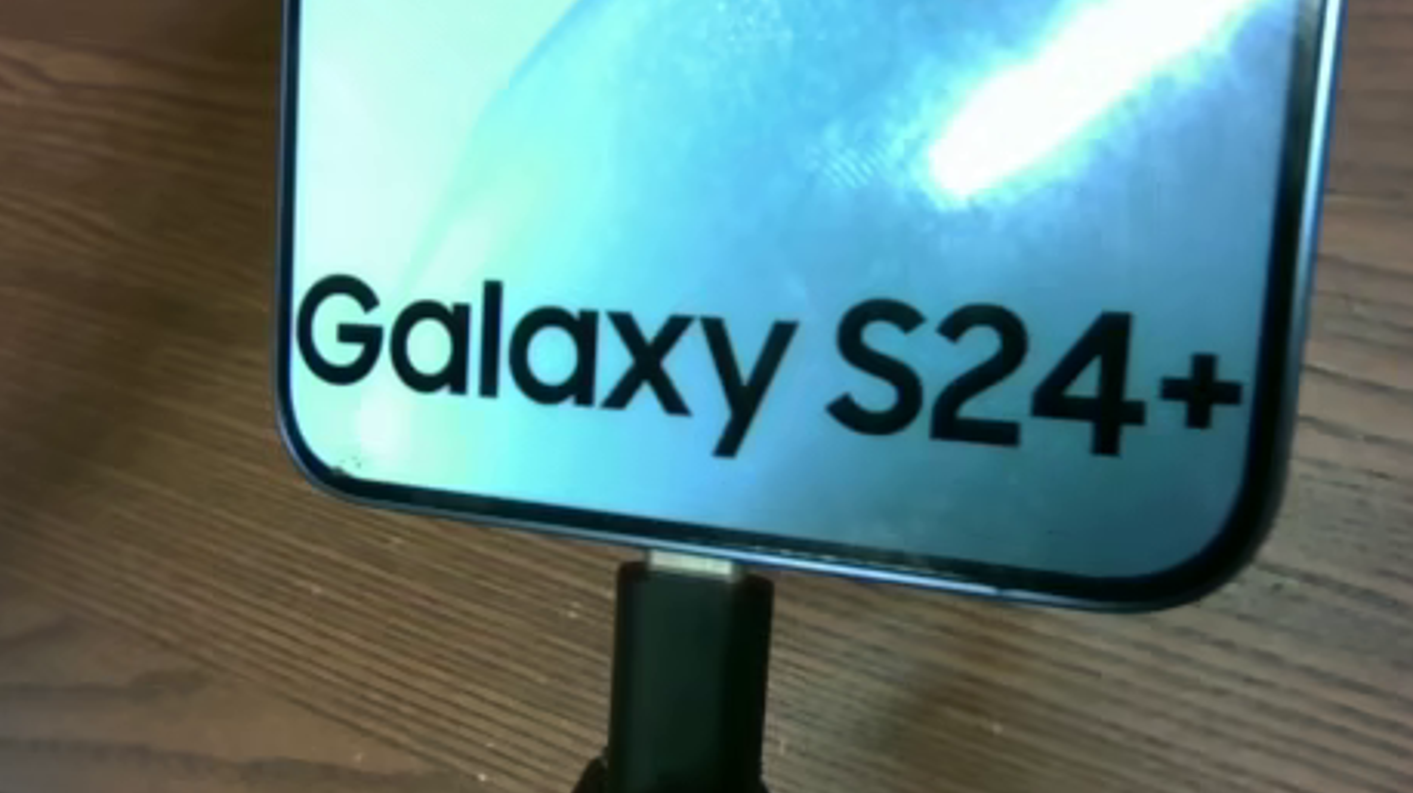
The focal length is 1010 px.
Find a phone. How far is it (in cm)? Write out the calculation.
Location: (806, 183)
Edges: (281, 232), (1312, 251)
Span in pixels = sqrt((1312 - 281)^2 + (251 - 232)^2) = 1031 px
Physical span: about 7.3 cm
Depth = focal length * physical span / span in pixels = 1010 * 7.3 / 1031 = 7.2 cm
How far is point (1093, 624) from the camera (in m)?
0.194
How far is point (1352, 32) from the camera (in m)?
0.202
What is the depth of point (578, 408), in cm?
7.4
